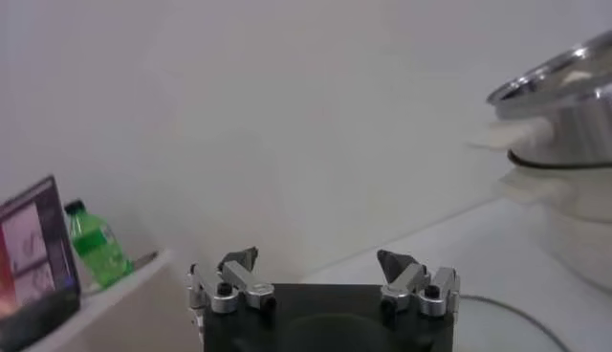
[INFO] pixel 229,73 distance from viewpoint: 25.9 inches
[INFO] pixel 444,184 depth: 24.7 inches
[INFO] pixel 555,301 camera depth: 13.5 inches
